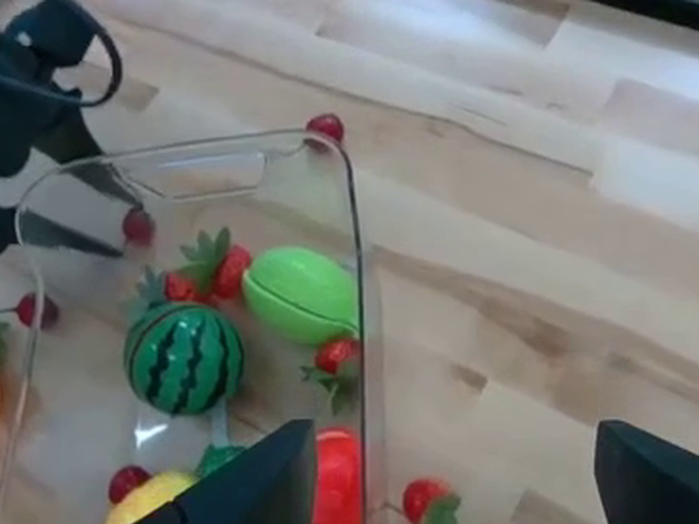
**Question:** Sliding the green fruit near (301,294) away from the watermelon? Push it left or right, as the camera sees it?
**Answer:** right

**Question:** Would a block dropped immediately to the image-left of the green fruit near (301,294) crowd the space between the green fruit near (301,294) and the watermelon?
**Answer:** yes

